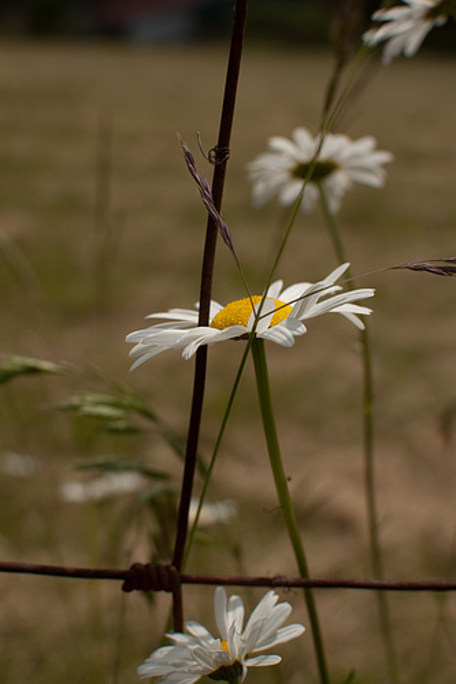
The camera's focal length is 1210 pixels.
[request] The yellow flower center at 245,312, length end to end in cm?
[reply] 1.6 cm
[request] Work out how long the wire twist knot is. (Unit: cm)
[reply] 1.1 cm
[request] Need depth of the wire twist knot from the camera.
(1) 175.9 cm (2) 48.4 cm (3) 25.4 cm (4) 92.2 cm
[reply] 3
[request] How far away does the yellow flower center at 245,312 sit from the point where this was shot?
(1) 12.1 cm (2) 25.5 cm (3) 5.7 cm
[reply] 2
